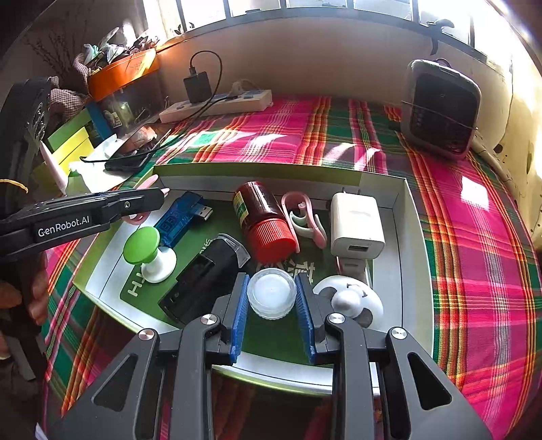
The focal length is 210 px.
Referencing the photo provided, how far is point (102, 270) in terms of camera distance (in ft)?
0.459

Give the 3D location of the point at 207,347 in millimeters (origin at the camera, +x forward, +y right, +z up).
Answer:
(65, -23, -45)

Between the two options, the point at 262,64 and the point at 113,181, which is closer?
the point at 113,181

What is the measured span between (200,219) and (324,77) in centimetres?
40.5

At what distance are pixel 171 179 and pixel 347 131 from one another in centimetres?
24.3

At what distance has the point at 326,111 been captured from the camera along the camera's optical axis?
32.2 cm

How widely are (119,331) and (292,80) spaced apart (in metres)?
0.522

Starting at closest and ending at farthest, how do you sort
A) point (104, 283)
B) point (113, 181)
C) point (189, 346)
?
point (189, 346), point (104, 283), point (113, 181)

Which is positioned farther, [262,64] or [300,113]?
[262,64]

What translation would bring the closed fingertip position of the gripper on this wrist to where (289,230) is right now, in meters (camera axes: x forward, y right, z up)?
(0.003, 0.012, 0.034)

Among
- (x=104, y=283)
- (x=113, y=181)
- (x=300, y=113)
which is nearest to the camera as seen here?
(x=104, y=283)

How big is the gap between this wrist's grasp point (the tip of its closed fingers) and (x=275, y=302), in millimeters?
22

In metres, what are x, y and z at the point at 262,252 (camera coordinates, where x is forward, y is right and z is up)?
(0.127, -0.004, -0.016)

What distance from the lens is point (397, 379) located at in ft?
0.143

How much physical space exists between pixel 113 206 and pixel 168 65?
1.940 feet

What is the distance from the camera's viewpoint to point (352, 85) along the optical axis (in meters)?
0.347

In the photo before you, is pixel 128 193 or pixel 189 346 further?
pixel 128 193

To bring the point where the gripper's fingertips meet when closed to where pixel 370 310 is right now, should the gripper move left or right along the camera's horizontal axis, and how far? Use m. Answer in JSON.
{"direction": "right", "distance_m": 0.052}

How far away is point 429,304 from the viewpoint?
0.080 m

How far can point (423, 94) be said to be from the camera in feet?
0.562

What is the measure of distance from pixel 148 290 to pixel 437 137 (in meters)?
0.373

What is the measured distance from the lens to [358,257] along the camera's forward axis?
125 millimetres

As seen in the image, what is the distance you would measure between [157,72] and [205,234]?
23.67 inches

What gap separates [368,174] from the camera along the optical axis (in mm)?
144

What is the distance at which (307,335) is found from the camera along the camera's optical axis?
2.89 inches

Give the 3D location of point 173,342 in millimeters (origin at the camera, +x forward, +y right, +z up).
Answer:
(66, -38, -45)

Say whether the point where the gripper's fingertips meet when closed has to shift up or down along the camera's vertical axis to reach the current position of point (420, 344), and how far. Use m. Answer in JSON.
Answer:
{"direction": "down", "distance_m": 0.025}
